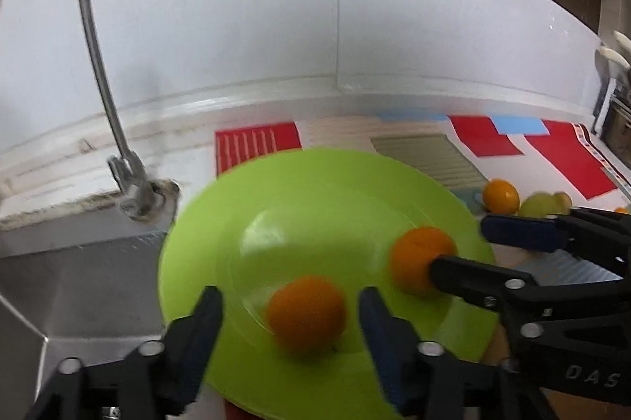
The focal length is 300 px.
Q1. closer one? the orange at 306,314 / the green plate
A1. The orange

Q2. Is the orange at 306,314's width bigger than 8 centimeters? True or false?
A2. False

